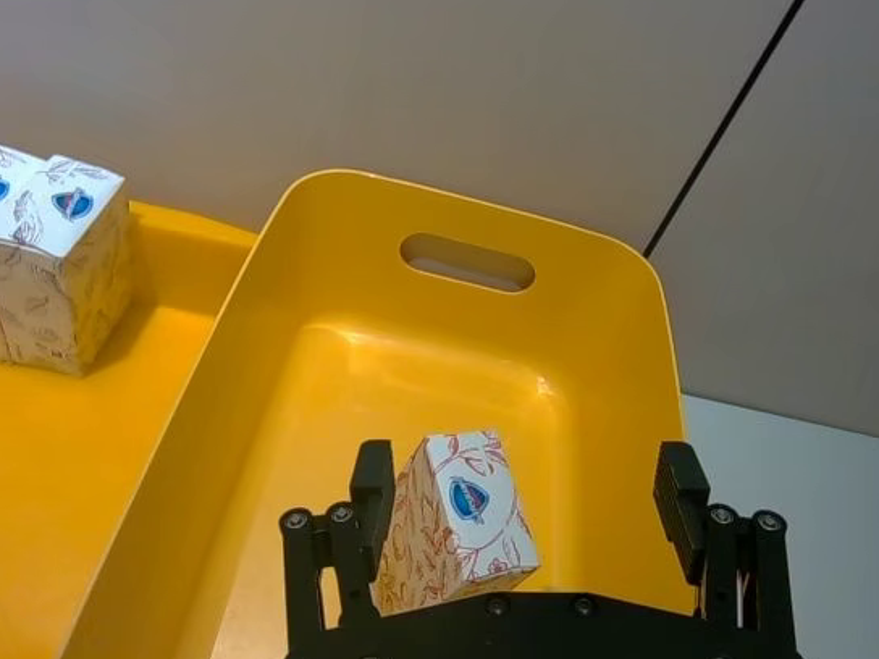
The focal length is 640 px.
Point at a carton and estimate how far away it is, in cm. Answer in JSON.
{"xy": [55, 249], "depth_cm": 27.3}
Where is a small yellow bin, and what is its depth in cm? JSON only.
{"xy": [340, 346], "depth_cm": 40.2}
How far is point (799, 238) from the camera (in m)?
0.343
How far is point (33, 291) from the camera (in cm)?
29.0
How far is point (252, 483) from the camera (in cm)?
33.4
